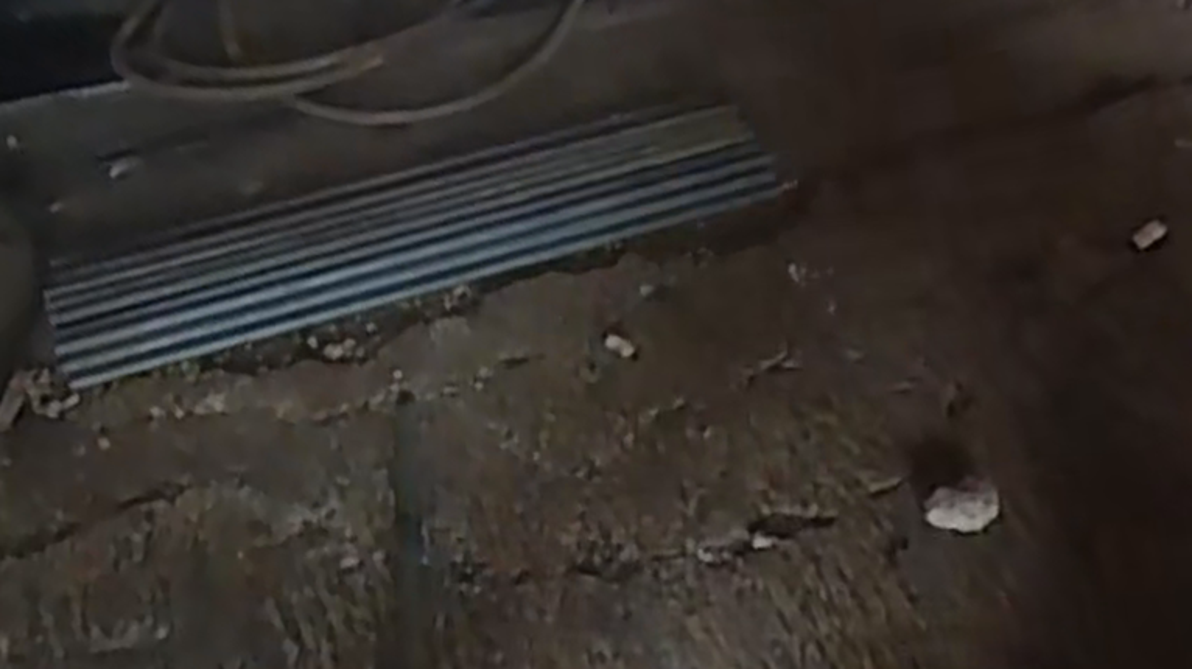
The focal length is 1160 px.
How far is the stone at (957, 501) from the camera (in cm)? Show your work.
Endpoints: (924, 504), (1000, 504)
True size ≈ 4.1 cm
Apparent size = 1000 - 924 = 76 px
Distance = focal length × true size / apparent size = 1160 × 4.1 / 76 = 62.6 cm
